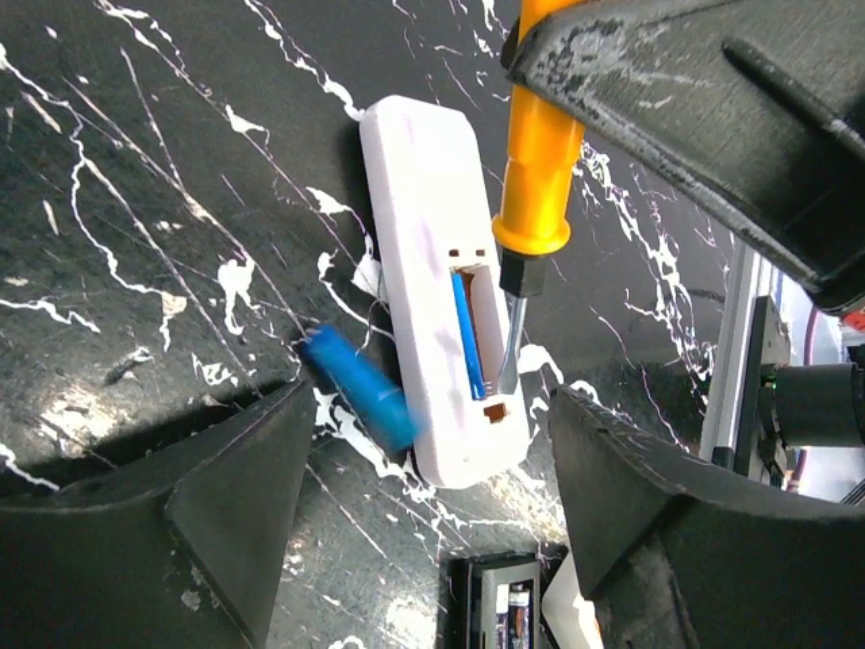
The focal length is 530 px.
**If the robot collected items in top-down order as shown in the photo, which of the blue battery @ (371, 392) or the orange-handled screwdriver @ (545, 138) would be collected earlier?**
The orange-handled screwdriver.

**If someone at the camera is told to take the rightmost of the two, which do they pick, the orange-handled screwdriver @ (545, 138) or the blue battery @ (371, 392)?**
The orange-handled screwdriver.

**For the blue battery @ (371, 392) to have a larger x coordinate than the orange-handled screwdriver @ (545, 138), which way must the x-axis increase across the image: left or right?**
Left.

